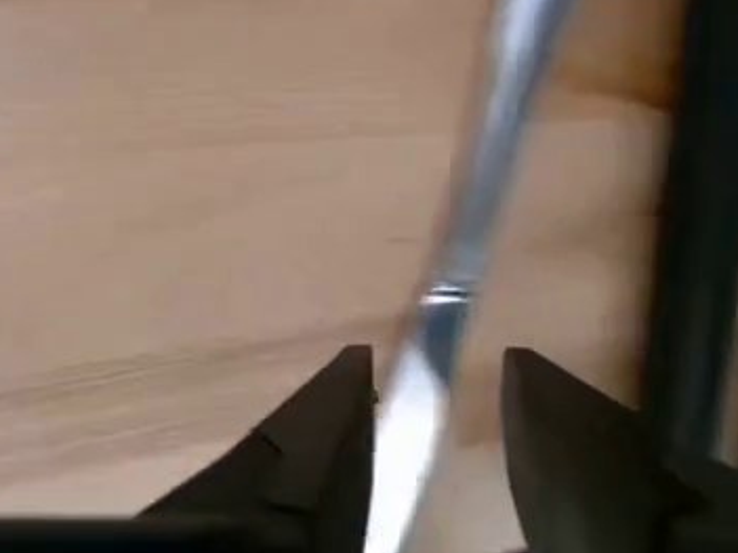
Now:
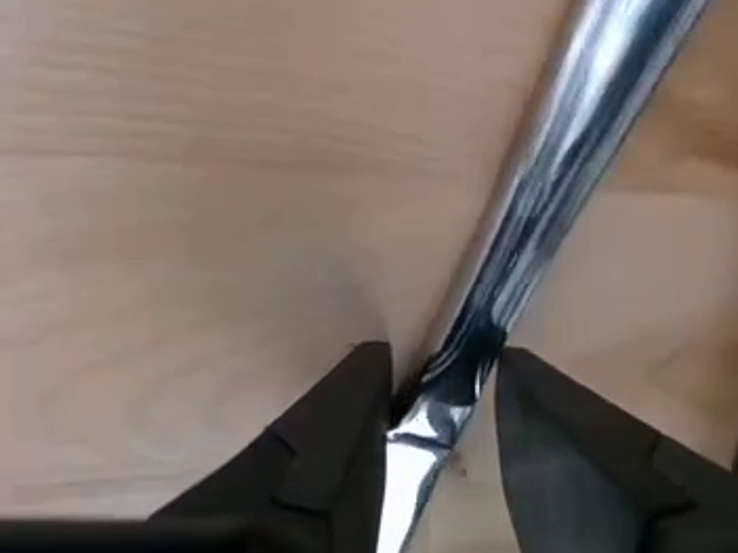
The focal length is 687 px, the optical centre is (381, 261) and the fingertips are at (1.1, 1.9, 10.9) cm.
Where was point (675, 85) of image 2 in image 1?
[567, 53]
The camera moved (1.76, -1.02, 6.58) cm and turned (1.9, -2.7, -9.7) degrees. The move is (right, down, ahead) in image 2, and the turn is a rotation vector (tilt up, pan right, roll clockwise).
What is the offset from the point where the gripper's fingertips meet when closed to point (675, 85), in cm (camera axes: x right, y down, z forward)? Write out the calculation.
Match in image 1: (567, 53)
Lens distortion: small
With the camera's turn undone = (567, 53) rotated by (-1.9, 2.7, 9.7) degrees = (631, 112)
Disparity in x = 631 - 675 = -44 px
Pixels from centre = 631 - 381 = 250 px
Depth = (focal length * move right - pixels from centre * move ahead) / disparity = (687 * 1.76 - 250 * 6.58) / (-44) = (1209.12 - 1645) / (-44) = -435.88 / (-44) = 9.9 cm
Right of the camera = (x - centre x) * depth / focal length = (675 - 381) * 9.9 / 687 = 4.2 cm
Down from the camera = (y - centre y) * depth / focal length = (85 - 261) * 9.9 / 687 = -2.5 cm
From the fingertips = (right, down, depth) - fingertips = (4.2, -2.5, 9.9) - (1.1, 1.9, 10.9) = (3.1, -4.4, -1.0) cm
Would the fingertips close on that exact spot? no
